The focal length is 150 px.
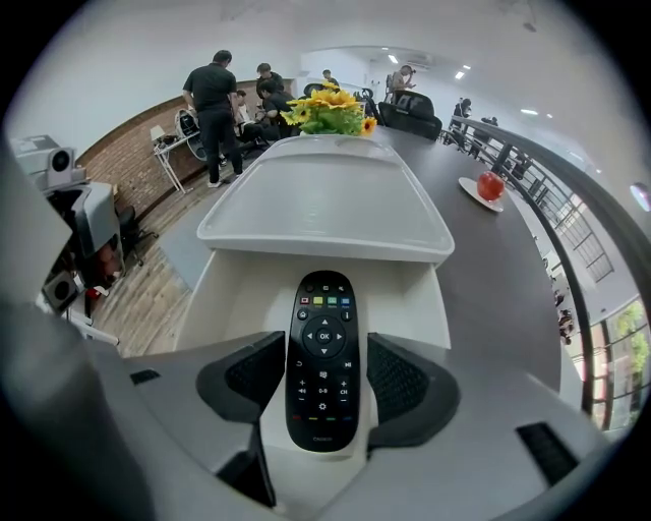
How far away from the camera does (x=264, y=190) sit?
0.145 metres

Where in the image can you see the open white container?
(239, 295)

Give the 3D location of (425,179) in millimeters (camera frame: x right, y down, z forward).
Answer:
(265, -206, 331)

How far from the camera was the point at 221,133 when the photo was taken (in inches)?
54.13

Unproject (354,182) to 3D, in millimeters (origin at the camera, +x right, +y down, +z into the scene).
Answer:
(33, -81, 152)

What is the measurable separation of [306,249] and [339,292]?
0.037 metres

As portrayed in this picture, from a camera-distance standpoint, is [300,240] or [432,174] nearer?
[300,240]

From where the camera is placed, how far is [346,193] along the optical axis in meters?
0.140

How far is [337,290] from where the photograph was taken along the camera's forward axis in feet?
0.341

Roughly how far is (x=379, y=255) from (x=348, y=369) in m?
0.074

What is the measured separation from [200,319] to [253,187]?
133 mm

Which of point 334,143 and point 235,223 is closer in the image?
point 235,223

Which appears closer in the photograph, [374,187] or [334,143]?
[374,187]

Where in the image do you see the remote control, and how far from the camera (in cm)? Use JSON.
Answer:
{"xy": [323, 371], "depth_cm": 8.1}

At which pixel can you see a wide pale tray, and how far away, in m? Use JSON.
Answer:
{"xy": [326, 198], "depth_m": 0.136}

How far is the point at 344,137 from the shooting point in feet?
0.736

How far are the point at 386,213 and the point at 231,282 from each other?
152 mm

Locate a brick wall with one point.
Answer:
(122, 153)

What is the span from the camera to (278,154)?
0.620 feet

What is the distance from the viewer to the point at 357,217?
120 millimetres

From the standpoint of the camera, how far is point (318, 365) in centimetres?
8.3

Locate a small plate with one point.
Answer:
(473, 191)

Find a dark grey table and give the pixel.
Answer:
(488, 285)
